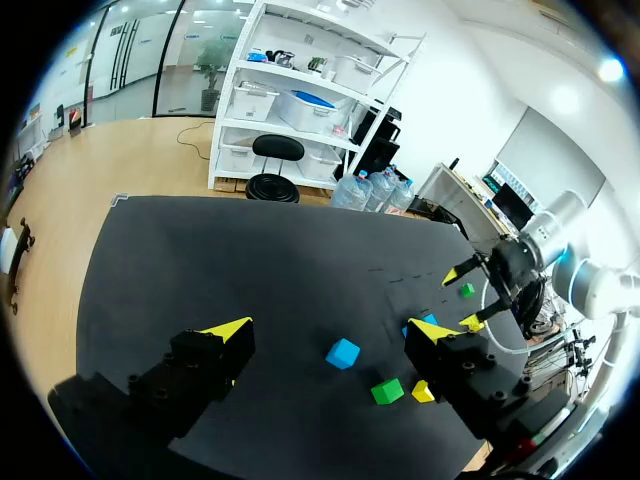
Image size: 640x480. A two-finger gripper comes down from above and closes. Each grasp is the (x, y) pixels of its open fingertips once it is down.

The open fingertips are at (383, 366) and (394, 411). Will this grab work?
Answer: Yes

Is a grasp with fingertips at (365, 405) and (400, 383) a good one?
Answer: Yes

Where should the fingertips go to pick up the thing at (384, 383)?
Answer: [[363, 404], [401, 382]]

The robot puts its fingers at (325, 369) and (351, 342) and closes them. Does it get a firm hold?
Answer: Yes

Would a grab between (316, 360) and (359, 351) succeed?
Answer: Yes

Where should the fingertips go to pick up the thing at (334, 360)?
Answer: [[322, 346], [354, 364]]

